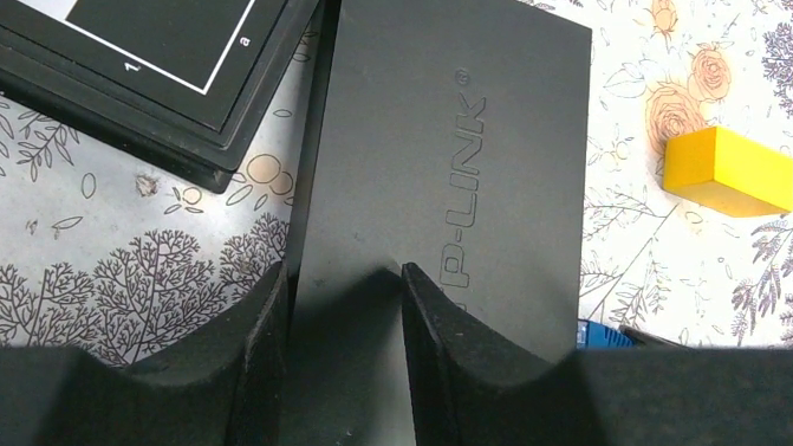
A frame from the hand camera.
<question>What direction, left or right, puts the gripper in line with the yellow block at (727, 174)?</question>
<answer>Right.</answer>
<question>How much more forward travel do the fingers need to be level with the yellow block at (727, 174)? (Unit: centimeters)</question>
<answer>Still 6.3 centimeters.</answer>
